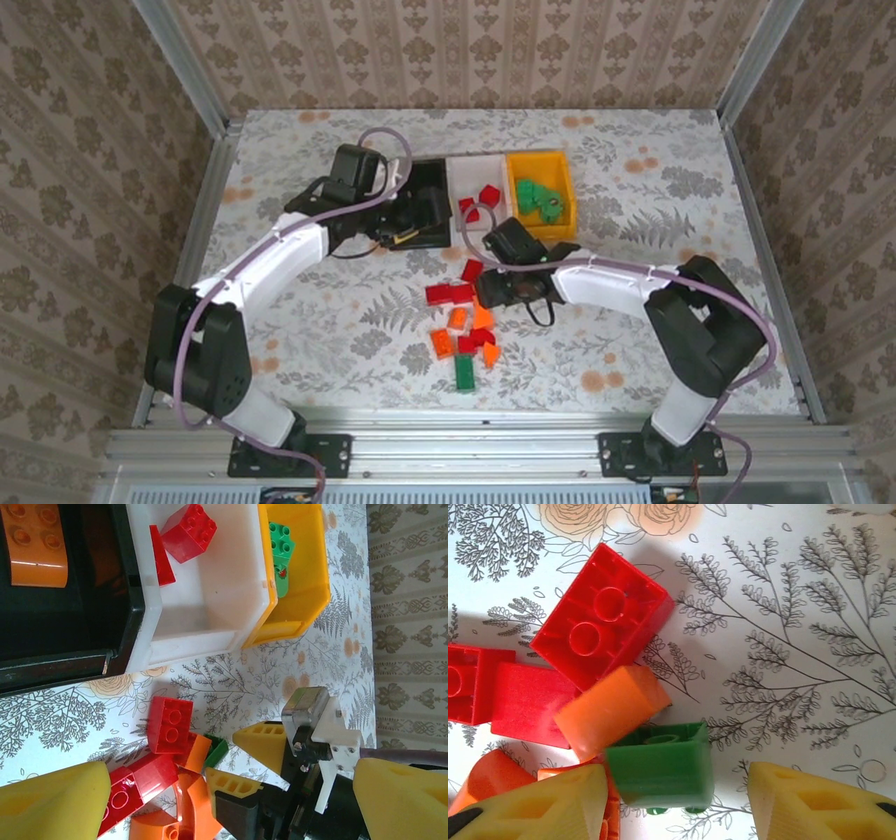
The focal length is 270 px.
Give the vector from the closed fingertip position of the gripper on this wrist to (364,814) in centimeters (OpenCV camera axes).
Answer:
(4.3, 1.2, -0.5)

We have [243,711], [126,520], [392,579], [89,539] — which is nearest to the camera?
[126,520]

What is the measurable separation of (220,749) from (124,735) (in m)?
0.09

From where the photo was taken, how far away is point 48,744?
0.637 feet

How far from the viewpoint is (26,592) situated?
0.604ft

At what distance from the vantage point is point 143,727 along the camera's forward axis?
24.4cm

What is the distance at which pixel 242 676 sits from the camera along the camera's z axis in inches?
13.05

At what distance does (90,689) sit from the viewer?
0.702 ft

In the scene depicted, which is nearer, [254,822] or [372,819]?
[372,819]

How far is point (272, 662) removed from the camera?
1.221ft

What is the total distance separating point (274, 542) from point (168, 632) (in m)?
0.14

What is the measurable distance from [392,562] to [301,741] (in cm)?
64.0

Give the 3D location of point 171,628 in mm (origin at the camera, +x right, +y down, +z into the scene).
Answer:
(-53, -42, 263)

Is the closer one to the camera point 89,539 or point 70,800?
point 70,800

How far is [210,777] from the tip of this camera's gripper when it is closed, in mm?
156

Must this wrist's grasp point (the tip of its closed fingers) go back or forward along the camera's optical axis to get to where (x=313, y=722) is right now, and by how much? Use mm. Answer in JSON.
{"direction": "forward", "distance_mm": 81}

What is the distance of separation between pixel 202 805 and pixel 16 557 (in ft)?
0.77

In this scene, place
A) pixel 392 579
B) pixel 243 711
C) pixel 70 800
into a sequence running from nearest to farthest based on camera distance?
pixel 70 800 < pixel 243 711 < pixel 392 579

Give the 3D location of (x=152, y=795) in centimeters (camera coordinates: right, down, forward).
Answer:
(-6.3, 10.5, 23.1)

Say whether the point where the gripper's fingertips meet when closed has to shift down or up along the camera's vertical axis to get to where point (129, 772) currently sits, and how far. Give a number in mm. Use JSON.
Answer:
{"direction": "down", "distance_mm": 44}

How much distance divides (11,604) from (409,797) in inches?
9.11

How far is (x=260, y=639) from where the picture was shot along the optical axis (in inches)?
11.68

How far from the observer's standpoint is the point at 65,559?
0.18 m

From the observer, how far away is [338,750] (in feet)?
0.54

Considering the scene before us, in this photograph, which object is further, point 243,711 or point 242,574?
point 243,711

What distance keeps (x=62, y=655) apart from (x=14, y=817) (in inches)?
4.84

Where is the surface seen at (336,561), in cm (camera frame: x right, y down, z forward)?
(20.6, -20.9, 50.7)
